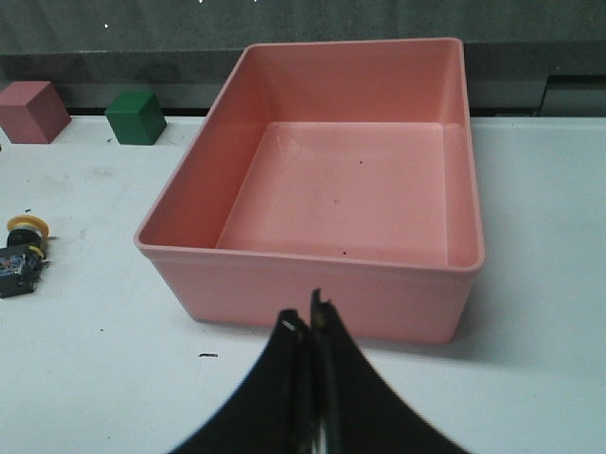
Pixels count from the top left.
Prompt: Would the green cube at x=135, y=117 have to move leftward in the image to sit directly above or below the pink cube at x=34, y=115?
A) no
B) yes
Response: B

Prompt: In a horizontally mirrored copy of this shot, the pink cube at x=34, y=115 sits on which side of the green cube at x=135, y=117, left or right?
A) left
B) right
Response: B

